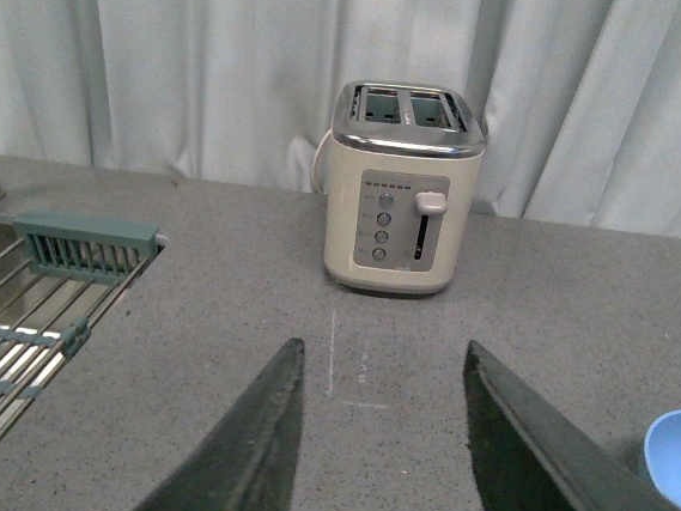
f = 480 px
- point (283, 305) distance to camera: 0.514m
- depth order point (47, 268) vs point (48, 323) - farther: point (47, 268)
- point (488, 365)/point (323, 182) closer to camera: point (488, 365)
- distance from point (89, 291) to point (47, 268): 0.082m
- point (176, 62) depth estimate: 0.699m
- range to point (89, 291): 0.625m
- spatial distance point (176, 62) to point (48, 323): 0.404m
